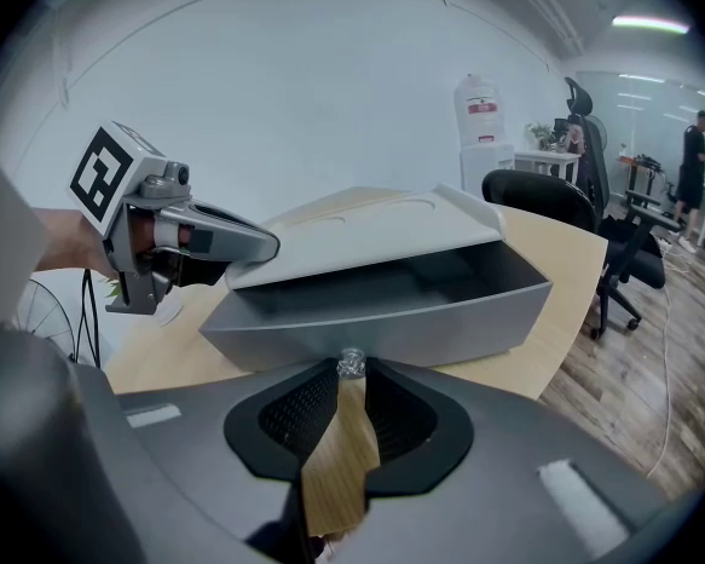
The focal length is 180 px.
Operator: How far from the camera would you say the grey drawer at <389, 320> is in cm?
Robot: Around 10.3 centimetres.
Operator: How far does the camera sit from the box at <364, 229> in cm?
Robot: Around 16.8 centimetres.
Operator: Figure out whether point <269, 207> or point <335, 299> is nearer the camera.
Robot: Point <335, 299>.
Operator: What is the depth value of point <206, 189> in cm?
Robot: Around 64.8 centimetres.
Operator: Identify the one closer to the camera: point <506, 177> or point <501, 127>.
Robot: Point <506, 177>.
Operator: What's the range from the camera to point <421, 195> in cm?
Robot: Around 20.9 centimetres.
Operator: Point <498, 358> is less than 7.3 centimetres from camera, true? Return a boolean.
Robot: False
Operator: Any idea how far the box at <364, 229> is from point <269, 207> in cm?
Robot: Around 82.0 centimetres.
